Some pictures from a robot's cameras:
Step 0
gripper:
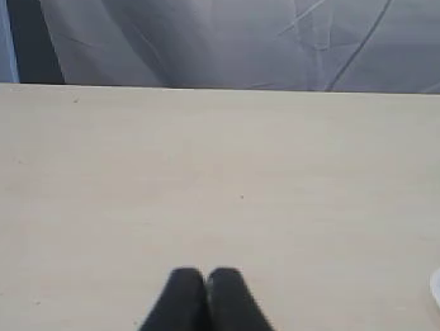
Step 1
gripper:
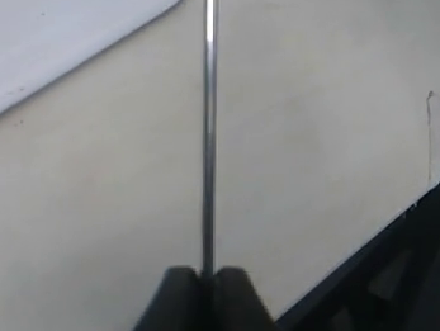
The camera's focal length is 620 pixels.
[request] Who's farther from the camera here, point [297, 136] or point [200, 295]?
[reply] Looking at point [297, 136] and point [200, 295], the one further back is point [297, 136].
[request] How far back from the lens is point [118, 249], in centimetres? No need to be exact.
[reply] Looking through the camera, point [118, 249] is about 27 centimeters away.
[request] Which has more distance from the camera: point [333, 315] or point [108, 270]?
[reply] Comparing point [333, 315] and point [108, 270], the more distant object is point [333, 315].
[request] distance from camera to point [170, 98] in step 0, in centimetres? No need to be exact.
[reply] The scene depth at point [170, 98] in step 0 is 69 centimeters.
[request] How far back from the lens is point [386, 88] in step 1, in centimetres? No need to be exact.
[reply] The distance from the camera to point [386, 88] in step 1 is 43 centimeters.
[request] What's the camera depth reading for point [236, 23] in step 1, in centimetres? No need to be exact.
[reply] The estimated depth of point [236, 23] in step 1 from the camera is 34 centimeters.
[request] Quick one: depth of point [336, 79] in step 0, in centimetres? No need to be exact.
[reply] The estimated depth of point [336, 79] in step 0 from the camera is 85 centimeters.
